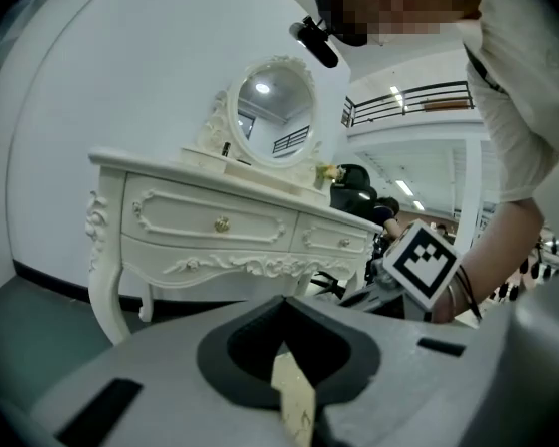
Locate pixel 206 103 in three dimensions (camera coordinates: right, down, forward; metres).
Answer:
(-0.334, -0.535, 0.534)

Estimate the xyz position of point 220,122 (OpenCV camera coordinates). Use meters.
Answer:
(-0.269, -0.450, 0.579)

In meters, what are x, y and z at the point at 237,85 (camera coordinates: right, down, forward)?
(-0.208, -0.656, 0.557)

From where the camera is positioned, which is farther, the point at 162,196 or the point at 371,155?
the point at 371,155

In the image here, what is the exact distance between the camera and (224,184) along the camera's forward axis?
0.905ft

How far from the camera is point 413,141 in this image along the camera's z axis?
183.2 centimetres

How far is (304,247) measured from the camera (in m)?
0.453

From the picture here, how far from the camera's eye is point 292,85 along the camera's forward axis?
70.4cm

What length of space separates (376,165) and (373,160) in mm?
249

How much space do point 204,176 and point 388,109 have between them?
391.8cm

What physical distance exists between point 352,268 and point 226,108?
0.891m

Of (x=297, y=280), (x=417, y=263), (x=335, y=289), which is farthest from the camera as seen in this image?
(x=335, y=289)

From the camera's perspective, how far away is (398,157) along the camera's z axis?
2.806 metres

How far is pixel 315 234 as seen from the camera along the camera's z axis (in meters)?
0.457

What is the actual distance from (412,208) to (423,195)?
0.845 m

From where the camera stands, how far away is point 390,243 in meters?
1.013

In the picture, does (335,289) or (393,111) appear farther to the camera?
(393,111)

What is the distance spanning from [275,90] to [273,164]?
1.462 ft

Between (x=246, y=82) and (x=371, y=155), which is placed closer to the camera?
(x=246, y=82)

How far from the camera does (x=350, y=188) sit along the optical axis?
974 millimetres

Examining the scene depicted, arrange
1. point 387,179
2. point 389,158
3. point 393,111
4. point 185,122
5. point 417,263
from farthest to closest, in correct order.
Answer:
1. point 387,179
2. point 389,158
3. point 393,111
4. point 185,122
5. point 417,263

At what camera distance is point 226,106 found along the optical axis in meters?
0.565

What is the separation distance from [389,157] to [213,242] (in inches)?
166.21
